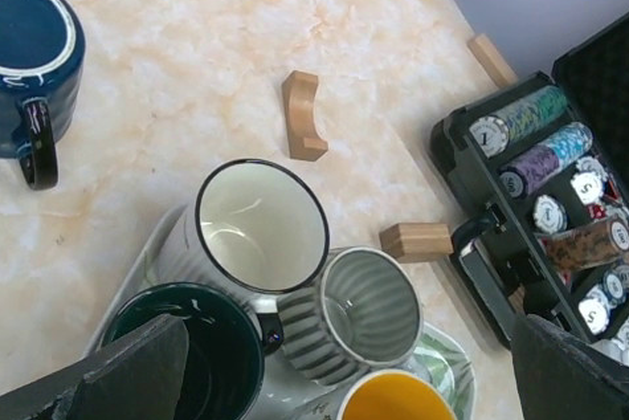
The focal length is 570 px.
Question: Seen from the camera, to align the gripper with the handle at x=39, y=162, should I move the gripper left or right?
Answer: left

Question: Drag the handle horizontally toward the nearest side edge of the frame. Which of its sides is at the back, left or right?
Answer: right

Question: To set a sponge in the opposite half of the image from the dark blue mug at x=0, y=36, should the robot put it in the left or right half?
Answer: right

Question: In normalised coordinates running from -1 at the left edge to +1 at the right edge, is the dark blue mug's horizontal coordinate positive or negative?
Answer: negative

